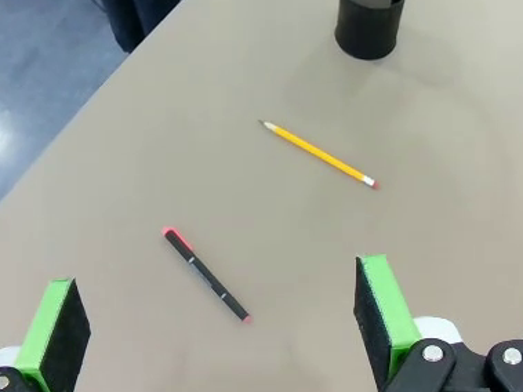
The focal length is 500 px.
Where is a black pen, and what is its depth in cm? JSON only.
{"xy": [206, 273], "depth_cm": 51.4}
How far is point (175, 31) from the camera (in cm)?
68.2
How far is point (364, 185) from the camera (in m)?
0.544
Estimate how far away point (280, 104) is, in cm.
60.6
